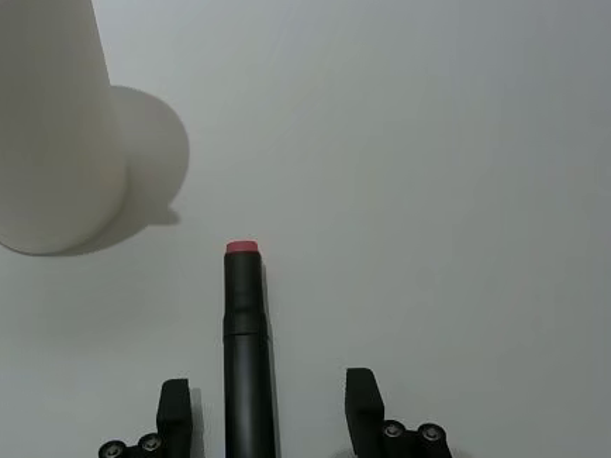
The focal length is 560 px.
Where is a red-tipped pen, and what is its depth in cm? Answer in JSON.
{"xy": [245, 361], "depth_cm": 18.4}
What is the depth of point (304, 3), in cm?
28.6
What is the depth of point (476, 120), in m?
0.248
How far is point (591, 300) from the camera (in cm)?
20.7
